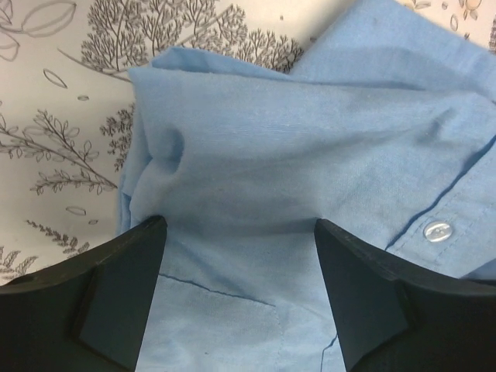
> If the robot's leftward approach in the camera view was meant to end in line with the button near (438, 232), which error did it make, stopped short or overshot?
Overshot.
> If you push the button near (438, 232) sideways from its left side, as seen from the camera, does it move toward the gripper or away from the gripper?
Away from the gripper.
